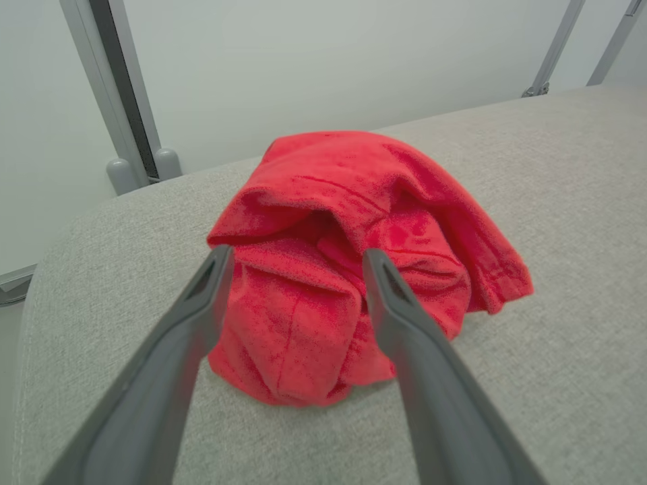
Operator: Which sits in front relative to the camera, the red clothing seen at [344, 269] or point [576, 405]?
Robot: The red clothing seen at [344, 269]
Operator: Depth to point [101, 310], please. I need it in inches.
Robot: 7.6 in
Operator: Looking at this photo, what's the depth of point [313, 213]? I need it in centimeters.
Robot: 13.0 cm
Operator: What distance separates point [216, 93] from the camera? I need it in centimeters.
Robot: 53.4 cm
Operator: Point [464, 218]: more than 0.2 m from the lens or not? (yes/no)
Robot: No
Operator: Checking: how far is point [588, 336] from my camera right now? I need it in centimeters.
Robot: 18.4 cm
